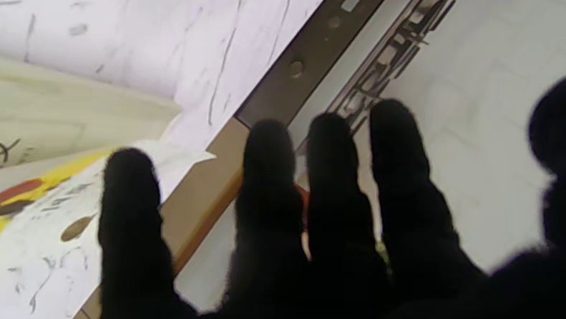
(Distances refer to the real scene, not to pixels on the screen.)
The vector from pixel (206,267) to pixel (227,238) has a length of 5 centimetres.
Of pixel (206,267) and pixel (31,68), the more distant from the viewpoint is pixel (206,267).
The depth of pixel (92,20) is 21 centimetres.
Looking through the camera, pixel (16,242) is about 28 centimetres away.
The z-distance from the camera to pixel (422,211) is 9 centimetres.
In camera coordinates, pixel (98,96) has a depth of 25 centimetres.
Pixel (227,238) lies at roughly 58 centimetres from the camera.
